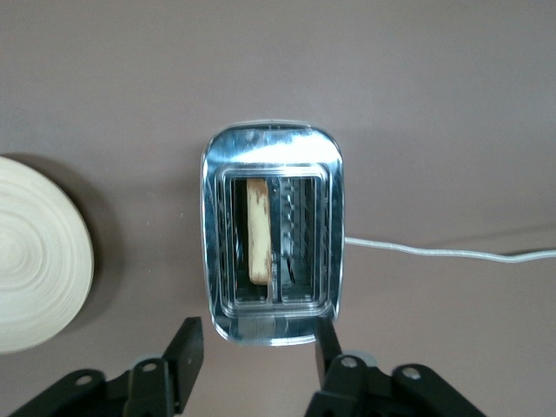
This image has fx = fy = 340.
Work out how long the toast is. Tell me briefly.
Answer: I'd say 4.4in.
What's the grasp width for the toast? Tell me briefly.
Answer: Maybe 0.9in.
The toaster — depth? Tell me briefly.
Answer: Roughly 14.8in from the viewpoint.
